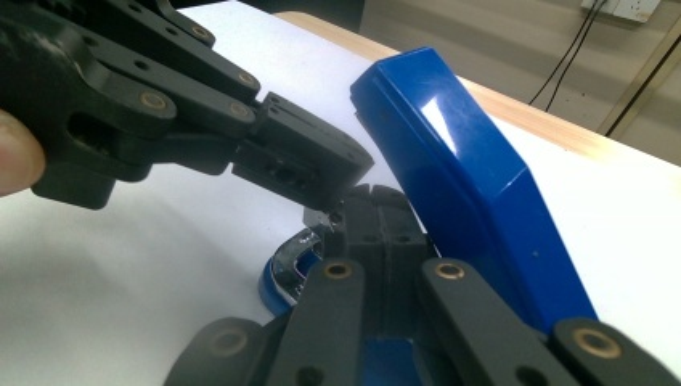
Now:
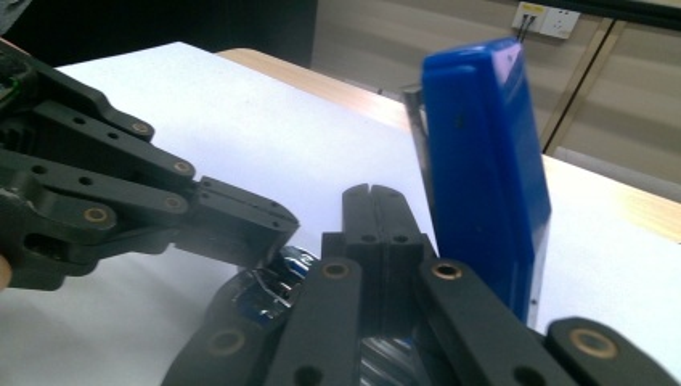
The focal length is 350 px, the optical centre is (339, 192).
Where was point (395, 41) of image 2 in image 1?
[449, 17]
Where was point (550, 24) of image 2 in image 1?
[626, 5]
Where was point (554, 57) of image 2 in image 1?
[626, 42]
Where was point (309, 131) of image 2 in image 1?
hidden
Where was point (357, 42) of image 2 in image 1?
[407, 17]
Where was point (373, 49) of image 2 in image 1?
[424, 24]
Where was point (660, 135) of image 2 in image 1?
out of view
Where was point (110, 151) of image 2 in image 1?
moved
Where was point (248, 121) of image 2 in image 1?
[304, 82]
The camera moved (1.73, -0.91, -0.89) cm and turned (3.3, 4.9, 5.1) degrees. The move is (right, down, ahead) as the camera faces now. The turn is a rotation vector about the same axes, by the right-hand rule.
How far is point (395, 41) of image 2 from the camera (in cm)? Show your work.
Match in image 1: (449, 17)
Lens distortion: small
Corrected for the turn = (449, 17) rotated by (-3.3, -4.9, -5.1) degrees = (400, 38)
Parallax in x = 400 - 395 = 5 px, too small to triangulate
Depth by eye ~ 133.3 cm
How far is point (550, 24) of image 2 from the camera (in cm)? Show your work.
Match in image 1: (626, 5)
Lens distortion: small
Corrected for the turn = (626, 5) rotated by (-3.3, -4.9, -5.1) degrees = (557, 19)
Parallax in x = 557 - 550 = 7 px, too small to triangulate
Depth by eye ~ 107.3 cm
